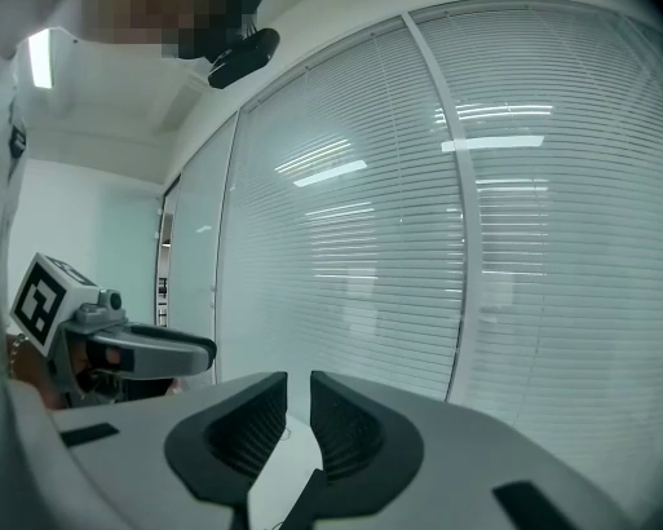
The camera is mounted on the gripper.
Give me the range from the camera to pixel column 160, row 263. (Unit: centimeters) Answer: 200.6 cm
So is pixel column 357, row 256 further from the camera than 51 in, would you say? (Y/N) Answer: N
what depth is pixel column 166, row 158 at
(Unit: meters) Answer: 2.056 m
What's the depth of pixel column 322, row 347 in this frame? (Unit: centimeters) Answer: 58.5 cm
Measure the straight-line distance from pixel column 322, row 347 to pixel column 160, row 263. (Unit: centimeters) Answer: 264.0 cm
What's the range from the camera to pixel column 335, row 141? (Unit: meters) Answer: 0.628 m
